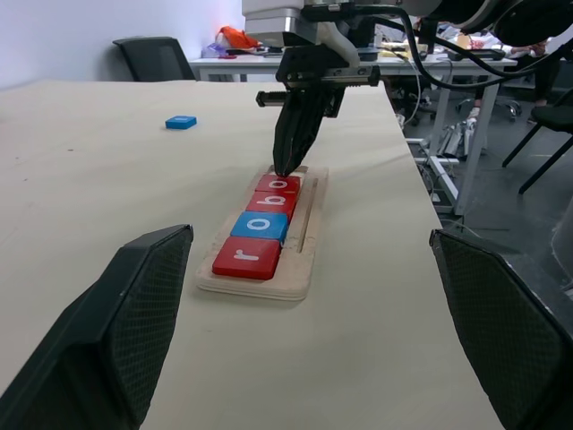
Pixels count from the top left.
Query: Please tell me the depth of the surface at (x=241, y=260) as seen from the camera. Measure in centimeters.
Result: 18.9 centimeters.
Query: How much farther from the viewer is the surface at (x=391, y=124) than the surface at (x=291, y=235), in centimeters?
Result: 23.4 centimeters.
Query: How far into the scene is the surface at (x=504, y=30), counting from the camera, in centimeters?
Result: 30.1 centimeters.
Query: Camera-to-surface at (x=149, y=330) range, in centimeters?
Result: 7.1 centimeters.
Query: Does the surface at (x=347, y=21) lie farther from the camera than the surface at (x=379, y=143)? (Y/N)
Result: N.
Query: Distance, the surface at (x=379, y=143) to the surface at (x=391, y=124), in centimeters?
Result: 7.8 centimeters.
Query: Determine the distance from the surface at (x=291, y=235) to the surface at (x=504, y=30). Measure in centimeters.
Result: 26.8 centimeters.
